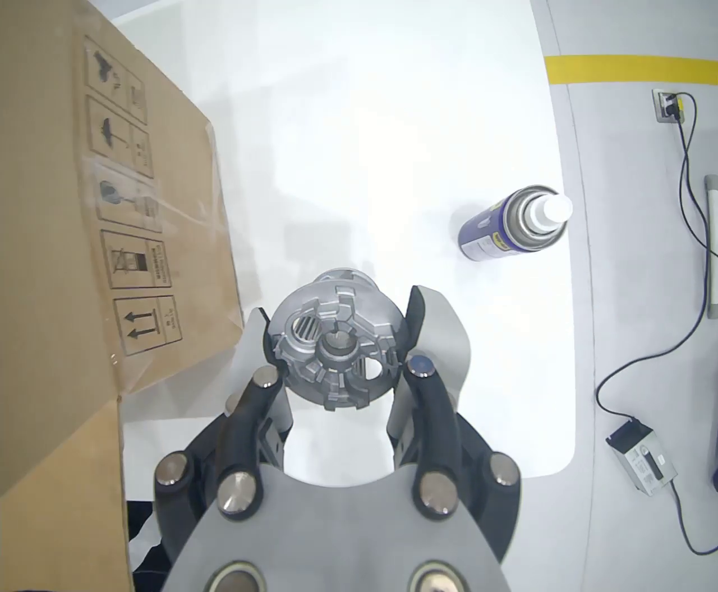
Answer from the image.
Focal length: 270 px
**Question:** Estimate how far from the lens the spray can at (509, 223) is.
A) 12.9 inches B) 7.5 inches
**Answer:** B

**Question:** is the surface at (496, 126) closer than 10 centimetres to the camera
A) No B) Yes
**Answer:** A

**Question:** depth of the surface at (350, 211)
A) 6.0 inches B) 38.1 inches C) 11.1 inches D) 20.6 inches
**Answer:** C

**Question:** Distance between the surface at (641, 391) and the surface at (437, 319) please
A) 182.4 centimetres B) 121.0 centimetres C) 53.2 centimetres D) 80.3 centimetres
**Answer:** B

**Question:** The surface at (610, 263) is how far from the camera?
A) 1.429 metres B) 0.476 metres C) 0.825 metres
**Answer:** C

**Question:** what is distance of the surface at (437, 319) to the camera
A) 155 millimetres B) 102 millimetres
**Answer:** B

